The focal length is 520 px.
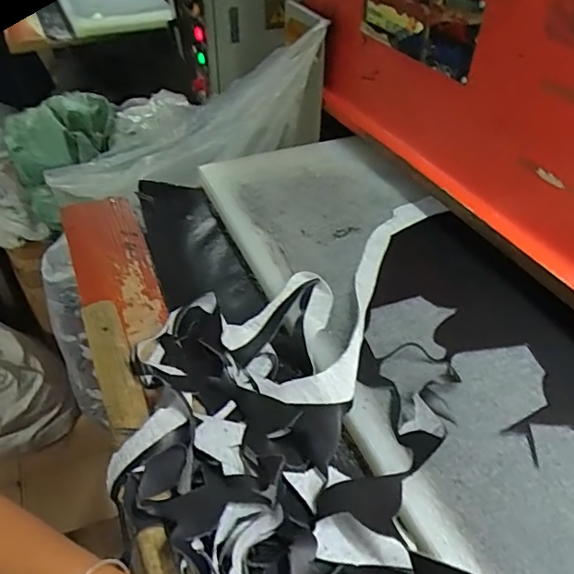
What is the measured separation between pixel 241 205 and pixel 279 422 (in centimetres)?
40.9

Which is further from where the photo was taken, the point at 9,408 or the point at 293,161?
the point at 9,408

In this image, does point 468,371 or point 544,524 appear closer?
point 544,524

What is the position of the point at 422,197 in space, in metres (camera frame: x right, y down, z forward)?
(0.221, -0.146, 0.847)

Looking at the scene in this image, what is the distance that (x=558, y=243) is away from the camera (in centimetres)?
69.4

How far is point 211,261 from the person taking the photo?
0.768 meters

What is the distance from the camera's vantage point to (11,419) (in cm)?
138.7

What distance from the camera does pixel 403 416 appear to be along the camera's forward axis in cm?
54.0

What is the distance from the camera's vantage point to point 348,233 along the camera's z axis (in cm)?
78.5

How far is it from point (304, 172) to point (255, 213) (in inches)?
6.15

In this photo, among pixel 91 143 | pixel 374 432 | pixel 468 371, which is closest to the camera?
pixel 374 432

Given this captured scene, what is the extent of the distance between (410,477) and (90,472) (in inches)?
55.58

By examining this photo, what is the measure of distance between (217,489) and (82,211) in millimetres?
546

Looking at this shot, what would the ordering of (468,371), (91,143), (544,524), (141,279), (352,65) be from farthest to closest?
1. (91,143)
2. (352,65)
3. (141,279)
4. (468,371)
5. (544,524)

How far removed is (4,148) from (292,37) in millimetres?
814

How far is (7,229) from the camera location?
50.56 inches

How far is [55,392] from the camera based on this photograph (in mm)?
1502

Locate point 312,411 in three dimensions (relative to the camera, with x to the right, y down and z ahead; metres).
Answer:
(0.026, 0.129, 0.540)

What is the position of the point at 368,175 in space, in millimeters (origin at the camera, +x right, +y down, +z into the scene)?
(138, -187, 873)

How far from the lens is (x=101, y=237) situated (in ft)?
2.561

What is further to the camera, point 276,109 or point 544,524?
point 276,109

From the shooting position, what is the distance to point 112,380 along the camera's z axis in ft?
1.800

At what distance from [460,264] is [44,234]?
1036 millimetres
